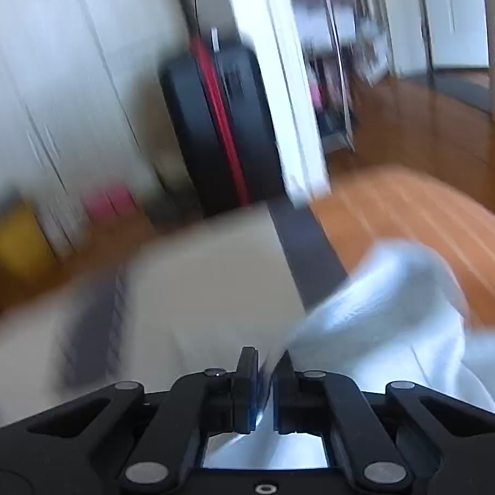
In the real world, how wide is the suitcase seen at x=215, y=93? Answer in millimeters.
205 mm or so.
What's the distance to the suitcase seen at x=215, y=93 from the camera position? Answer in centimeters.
Close to 76.2 cm.
